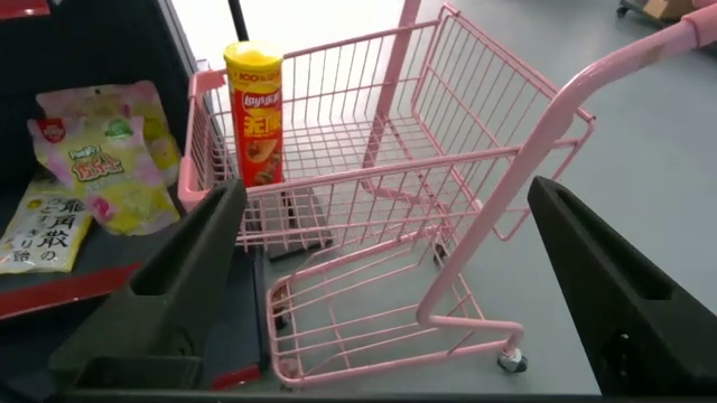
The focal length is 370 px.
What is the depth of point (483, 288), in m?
1.12
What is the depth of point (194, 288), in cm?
8.3
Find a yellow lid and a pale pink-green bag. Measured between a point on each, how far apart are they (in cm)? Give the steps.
Yellow lid: pixel (253, 54), depth ≈ 43.0 cm
Pale pink-green bag: pixel (106, 157), depth ≈ 55.5 cm
Offset in the image plane ≈ 27.6 cm
Depth offset = 55.5 - 43.0 = 12.5 cm
Straight-line distance = √(offset in the image plane² + depth offset²) = √(27.6² + 12.5²) = 30.3 cm
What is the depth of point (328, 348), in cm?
95.4
